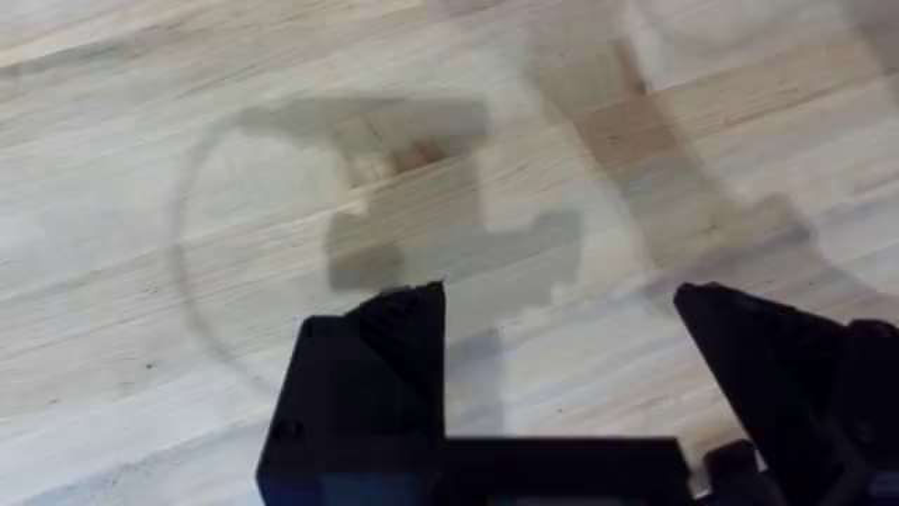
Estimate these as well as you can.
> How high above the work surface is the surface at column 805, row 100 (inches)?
0.0
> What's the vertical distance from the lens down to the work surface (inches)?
15.0
